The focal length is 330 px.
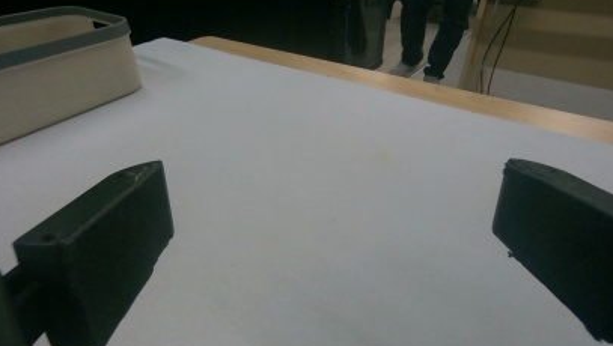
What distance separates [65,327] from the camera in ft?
0.191

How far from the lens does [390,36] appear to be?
9.751 feet

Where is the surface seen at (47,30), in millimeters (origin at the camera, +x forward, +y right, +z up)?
(494, -392, 216)

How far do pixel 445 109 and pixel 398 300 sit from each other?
26.6 cm

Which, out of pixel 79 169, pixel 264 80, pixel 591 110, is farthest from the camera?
pixel 591 110

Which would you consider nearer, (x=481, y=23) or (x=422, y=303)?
(x=422, y=303)

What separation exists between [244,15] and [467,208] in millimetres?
1589

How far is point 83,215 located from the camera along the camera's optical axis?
0.202 ft

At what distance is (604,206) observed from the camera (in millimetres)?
64

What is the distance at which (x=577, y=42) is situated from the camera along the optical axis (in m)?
1.178

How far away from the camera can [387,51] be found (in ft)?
8.576

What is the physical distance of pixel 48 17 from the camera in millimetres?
492

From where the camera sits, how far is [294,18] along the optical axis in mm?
1453

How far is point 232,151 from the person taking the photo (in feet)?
1.102

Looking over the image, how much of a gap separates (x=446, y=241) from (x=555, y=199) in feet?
0.558

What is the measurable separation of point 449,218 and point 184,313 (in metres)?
0.197

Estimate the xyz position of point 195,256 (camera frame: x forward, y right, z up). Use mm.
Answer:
(232, -79, -59)

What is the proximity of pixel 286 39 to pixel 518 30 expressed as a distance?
3.128 ft

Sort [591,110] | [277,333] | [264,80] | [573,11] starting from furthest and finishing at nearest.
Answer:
1. [591,110]
2. [573,11]
3. [264,80]
4. [277,333]

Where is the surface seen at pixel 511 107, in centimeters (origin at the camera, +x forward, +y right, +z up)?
(42.3, 26.7, 8.5)

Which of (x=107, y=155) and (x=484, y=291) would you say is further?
(x=107, y=155)

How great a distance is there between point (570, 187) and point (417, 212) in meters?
0.187

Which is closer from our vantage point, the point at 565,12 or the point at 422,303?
the point at 422,303
